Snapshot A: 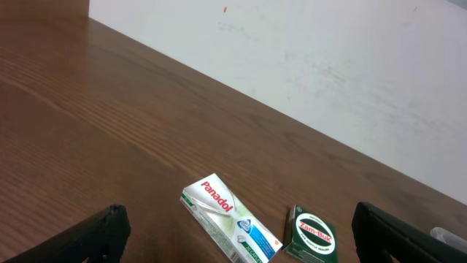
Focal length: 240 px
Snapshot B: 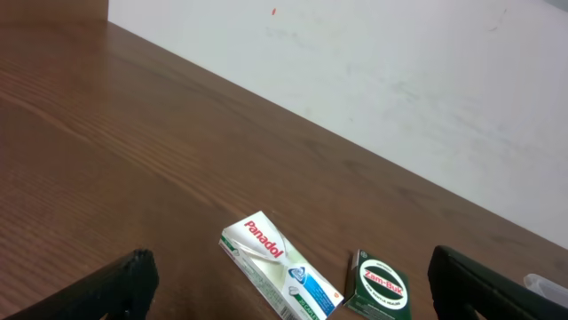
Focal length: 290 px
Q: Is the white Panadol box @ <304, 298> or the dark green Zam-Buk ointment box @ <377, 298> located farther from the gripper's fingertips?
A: dark green Zam-Buk ointment box
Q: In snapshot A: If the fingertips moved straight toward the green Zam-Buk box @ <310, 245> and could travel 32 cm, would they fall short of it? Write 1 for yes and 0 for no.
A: 0
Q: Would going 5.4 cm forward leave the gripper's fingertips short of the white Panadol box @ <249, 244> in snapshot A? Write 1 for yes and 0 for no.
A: 1
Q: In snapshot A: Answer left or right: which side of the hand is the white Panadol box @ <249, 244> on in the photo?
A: right
